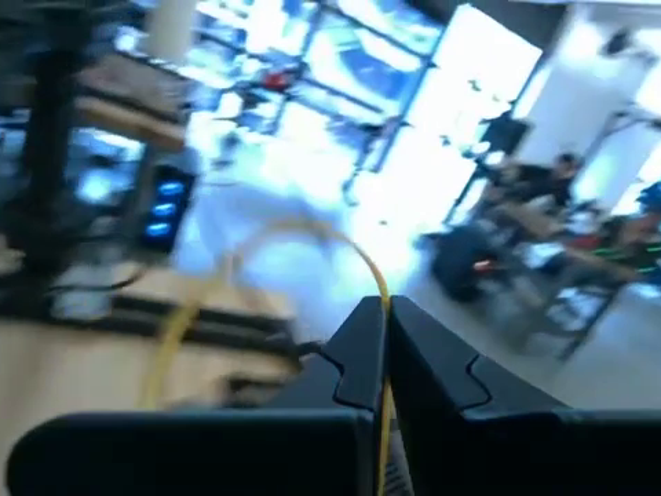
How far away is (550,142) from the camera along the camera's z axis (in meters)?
4.341

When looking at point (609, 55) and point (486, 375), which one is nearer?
point (486, 375)

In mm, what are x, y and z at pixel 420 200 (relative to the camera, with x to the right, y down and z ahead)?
(969, -507, 4766)

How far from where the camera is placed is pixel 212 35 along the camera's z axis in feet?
12.589

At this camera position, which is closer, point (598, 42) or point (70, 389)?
point (70, 389)

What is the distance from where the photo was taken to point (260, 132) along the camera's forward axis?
4322mm

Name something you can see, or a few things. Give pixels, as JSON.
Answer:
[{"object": "thin yellow rubber band", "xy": [372, 265]}, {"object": "strand", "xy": [384, 306]}]

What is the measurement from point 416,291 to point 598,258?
4.134 feet

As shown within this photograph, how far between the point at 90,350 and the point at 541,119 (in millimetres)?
4675

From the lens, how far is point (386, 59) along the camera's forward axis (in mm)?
4240

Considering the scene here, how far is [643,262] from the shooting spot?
305.0cm

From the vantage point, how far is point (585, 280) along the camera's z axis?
3011mm

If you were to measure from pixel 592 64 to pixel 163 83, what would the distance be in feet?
13.362

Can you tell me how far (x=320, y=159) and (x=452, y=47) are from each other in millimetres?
1674

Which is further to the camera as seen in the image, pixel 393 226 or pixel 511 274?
pixel 393 226

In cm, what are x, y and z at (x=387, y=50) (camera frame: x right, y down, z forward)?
(54.5, -186.6, 420.5)

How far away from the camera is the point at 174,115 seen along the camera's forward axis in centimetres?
160.8

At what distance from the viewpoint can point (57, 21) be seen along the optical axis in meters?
0.391
